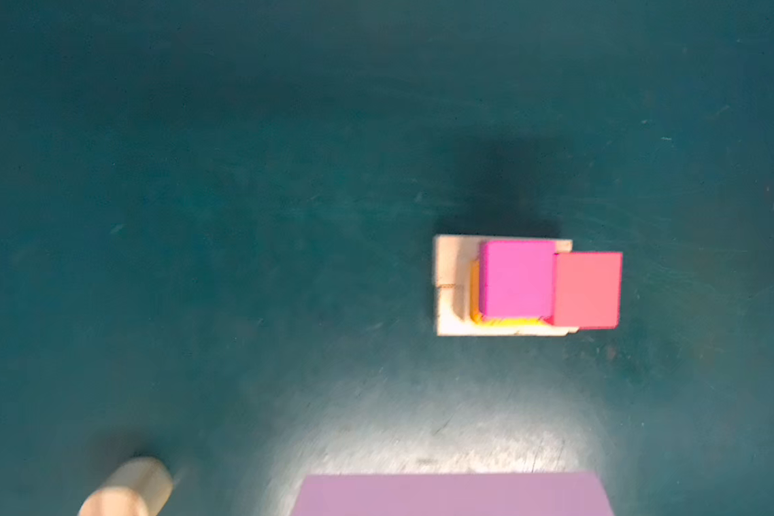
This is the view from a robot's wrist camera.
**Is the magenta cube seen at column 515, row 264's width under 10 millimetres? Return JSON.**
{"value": false}

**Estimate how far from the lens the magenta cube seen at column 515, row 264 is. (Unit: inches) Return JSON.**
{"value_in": 7.4}

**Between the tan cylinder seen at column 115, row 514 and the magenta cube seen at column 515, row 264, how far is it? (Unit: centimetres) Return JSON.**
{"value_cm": 21.7}

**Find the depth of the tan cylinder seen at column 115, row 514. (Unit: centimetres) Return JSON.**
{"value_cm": 21.8}

